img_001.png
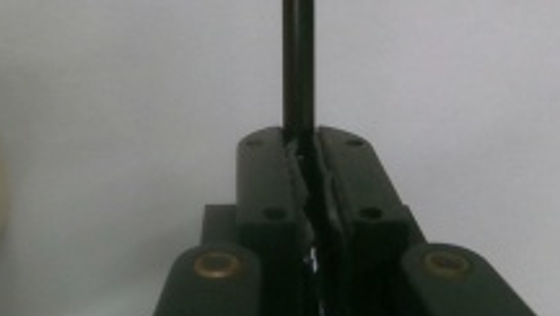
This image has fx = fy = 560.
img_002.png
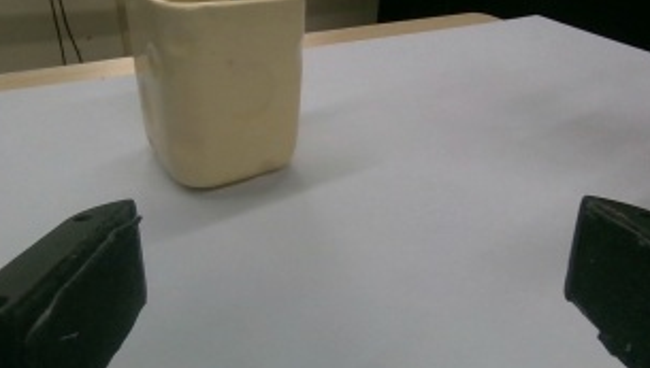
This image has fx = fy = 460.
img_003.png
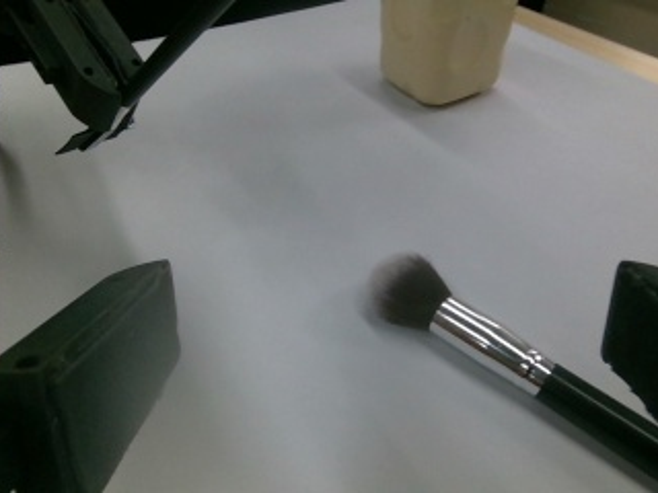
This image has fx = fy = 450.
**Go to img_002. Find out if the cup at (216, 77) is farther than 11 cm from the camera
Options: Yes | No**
Yes

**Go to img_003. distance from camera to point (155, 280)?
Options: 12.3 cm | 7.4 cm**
7.4 cm

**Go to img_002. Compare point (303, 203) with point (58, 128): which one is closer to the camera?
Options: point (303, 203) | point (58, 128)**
point (303, 203)

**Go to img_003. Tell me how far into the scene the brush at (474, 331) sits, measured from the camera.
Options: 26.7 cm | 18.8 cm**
18.8 cm

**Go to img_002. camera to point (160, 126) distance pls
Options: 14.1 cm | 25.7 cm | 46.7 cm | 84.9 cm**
25.7 cm

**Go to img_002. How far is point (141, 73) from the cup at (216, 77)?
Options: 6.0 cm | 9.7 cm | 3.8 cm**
6.0 cm

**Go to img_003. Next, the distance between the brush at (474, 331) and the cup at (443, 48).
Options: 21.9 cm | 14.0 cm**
21.9 cm

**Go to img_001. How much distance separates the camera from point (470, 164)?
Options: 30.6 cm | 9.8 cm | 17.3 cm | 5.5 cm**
17.3 cm

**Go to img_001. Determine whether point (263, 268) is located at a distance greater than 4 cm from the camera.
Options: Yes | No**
Yes

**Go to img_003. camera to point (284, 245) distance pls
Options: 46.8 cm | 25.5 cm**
25.5 cm

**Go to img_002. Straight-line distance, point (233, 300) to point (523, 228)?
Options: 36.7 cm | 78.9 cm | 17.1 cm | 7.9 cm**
17.1 cm

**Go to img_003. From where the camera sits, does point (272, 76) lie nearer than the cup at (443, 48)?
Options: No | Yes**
No

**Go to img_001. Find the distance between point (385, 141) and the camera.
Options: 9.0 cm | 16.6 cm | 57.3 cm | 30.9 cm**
16.6 cm

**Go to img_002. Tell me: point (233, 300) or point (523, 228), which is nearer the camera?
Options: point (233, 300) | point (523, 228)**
point (233, 300)

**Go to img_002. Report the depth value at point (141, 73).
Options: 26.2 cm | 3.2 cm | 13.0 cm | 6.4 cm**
26.2 cm

